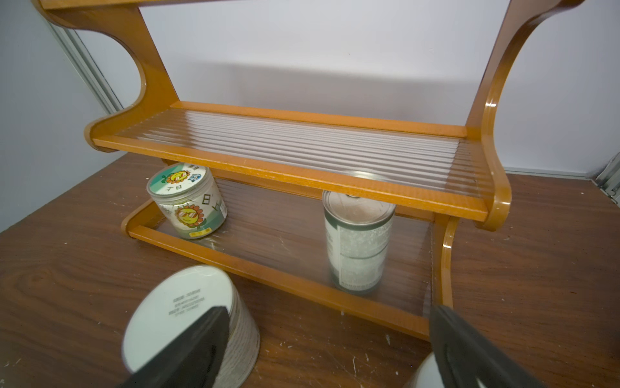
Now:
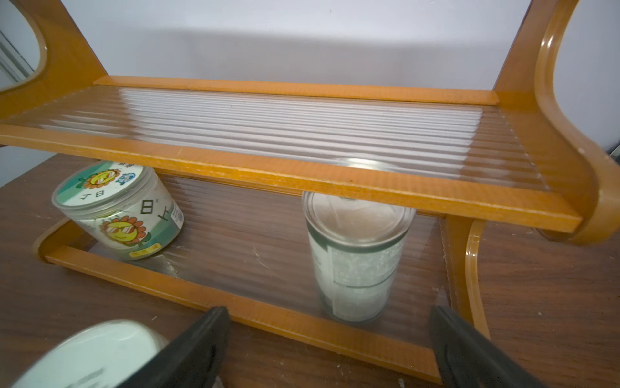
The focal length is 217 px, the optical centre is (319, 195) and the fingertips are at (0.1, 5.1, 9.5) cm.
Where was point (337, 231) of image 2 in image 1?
[344, 216]
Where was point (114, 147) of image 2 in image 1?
[201, 156]
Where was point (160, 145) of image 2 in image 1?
[230, 156]
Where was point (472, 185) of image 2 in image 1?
[430, 191]
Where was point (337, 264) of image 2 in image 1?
[343, 239]
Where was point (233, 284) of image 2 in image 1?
[264, 262]
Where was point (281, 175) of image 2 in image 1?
[311, 179]
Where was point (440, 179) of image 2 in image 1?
[411, 186]
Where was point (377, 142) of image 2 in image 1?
[375, 161]
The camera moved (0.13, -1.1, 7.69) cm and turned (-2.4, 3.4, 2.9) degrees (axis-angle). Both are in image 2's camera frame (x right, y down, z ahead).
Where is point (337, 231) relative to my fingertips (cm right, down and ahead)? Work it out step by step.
Match in image 1: (344, 216)
Lens distortion: small
Without the rotation = (344, 216) rotated by (2.4, -3.4, -2.9) degrees = (332, 206)
Shift in y = 206 - 231 = -25 px
Pixels from centre = 206 - 195 = 11 px
Depth = (focal length · move down - pixels from centre · move ahead) / shift = (217 · (-1.1) - 11 · 7.69) / (-25) = (-238.7 - 84.59) / (-25) = -323.29 / (-25) = 12.9 cm
Right of the camera ≈ 1.1 cm
Down from the camera ≈ 2.0 cm
Offset = (right, down, depth) - fingertips = (1.1, 2.0, 12.9) - (0.1, 5.1, 9.5) = (1.0, -3.1, 3.4) cm
Between the fingers? no
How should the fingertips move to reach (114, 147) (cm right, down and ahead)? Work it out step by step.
Match in image 1: (201, 156)
Lens distortion: small
Without the rotation = (201, 156) rotated by (2.4, -3.4, -2.9) degrees = (181, 152)
Shift in x = 181 - 114 = 67 px
Pixels from centre = 181 - 319 = -138 px
Depth = (focal length · move right - pixels from centre · move ahead) / shift = (217 · 0.13 - (-138) · 7.69) / 67 = (28.21 - (-1061.22)) / 67 = 1089.43 / 67 = 16.3 cm
Right of the camera ≈ -15.5 cm
Down from the camera ≈ -3.4 cm
Offset = (right, down, depth) - fingertips = (-15.5, -3.4, 16.3) - (0.1, 5.1, 9.5) = (-15.6, -8.5, 6.8) cm
Between the fingers? no
